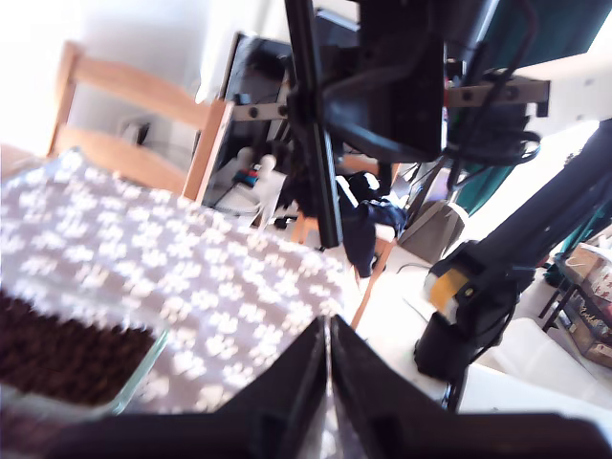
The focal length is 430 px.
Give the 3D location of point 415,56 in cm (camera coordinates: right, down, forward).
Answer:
(4.7, -8.2, 20.0)

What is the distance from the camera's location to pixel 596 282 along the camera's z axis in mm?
2325

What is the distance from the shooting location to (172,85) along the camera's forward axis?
76.5 centimetres

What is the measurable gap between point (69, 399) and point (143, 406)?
0.075m

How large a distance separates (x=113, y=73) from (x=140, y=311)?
0.534 m

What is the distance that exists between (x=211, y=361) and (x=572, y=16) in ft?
11.998

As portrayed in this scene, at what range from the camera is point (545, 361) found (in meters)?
1.967

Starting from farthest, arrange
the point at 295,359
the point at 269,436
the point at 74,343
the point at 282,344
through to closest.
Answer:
the point at 282,344 > the point at 74,343 > the point at 295,359 > the point at 269,436

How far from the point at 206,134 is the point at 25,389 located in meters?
0.557

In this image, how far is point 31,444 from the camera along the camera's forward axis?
0.273 metres

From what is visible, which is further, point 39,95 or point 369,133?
point 39,95

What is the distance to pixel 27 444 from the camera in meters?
0.273

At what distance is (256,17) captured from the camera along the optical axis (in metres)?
2.305

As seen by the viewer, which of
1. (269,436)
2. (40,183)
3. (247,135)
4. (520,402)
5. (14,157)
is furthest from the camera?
(247,135)

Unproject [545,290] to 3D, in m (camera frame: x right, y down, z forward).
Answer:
(1.475, 0.352, 2.755)

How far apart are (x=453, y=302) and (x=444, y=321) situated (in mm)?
38

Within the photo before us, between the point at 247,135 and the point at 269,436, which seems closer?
the point at 269,436

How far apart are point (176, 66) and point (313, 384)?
5.706 feet

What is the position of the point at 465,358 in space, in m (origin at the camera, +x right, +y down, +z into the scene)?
(0.167, 0.136, 0.477)

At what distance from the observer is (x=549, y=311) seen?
2.662m

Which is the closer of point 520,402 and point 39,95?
point 520,402

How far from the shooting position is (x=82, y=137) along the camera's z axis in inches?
32.09

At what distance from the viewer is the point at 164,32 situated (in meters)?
1.450
